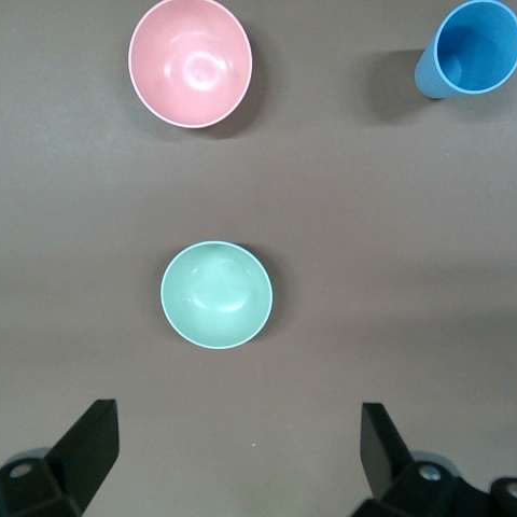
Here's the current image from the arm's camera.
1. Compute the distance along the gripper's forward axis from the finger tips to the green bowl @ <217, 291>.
38.3 centimetres forward.
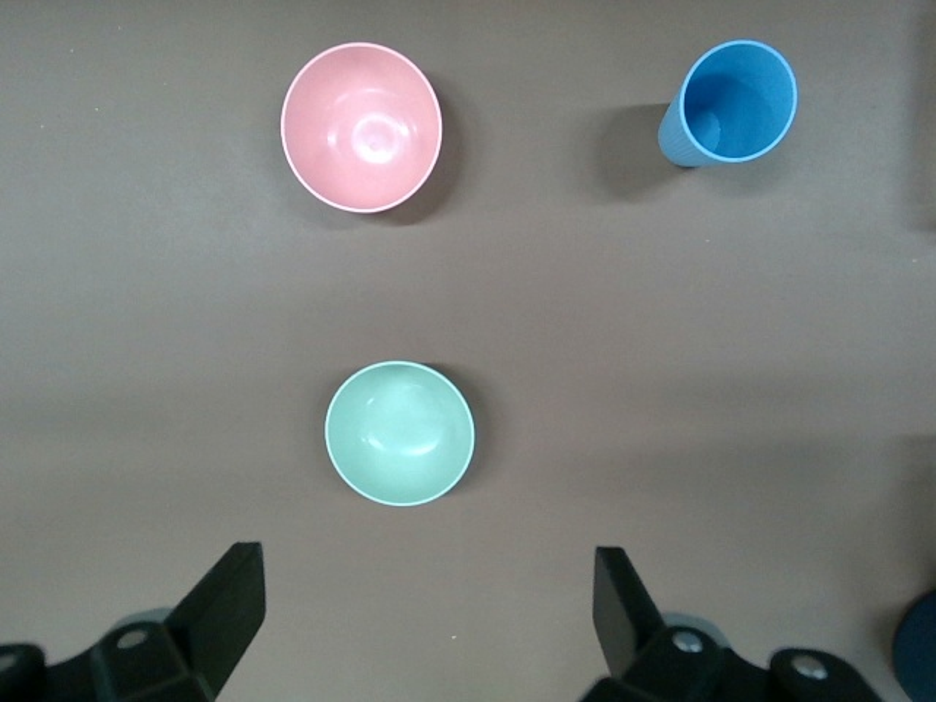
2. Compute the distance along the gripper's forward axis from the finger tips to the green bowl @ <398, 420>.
38.5 centimetres forward.
